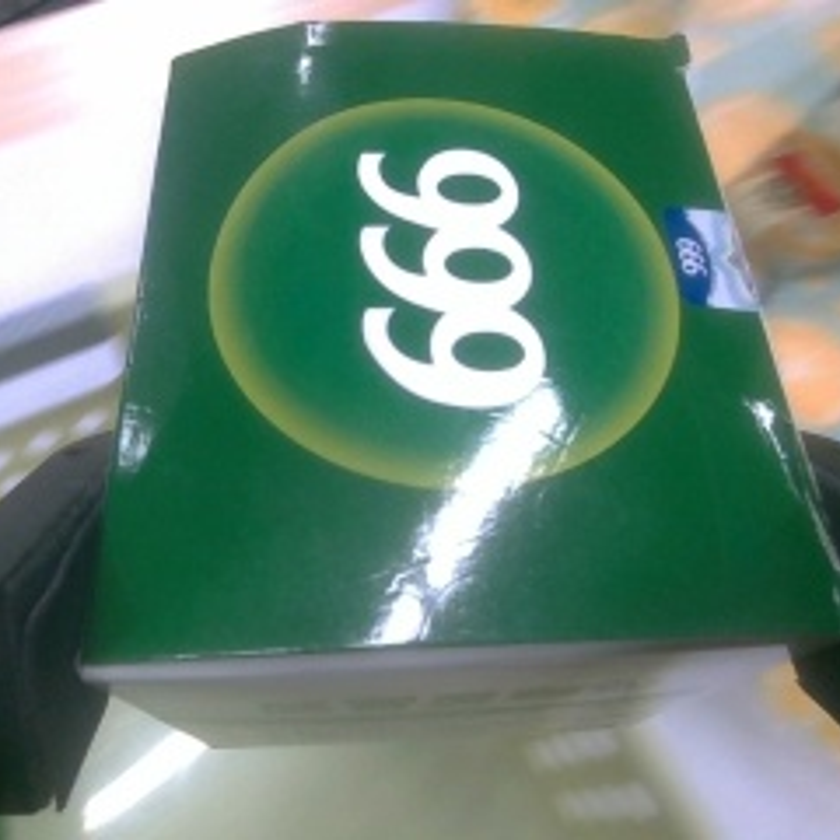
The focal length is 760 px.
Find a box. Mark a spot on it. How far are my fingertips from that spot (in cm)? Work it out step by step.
Where the fingertips would meet: at (439, 470), depth ≈ 11.4 cm
Box: at (463, 526), depth ≈ 6.9 cm
Forward = object depth − fingertip depth = 6.9 − 11.4 = -4.5 cm
Right of the fingertips ≈ -0.2 cm
Down from the fingertips ≈ 0.2 cm
Straight-line distance = √(forward² + right² + down²) = √((-4.5)² + (-0.2)² + 0.2²) = 4.5 cm
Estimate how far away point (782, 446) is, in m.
0.07
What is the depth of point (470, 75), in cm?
9.5
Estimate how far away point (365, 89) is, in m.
0.09
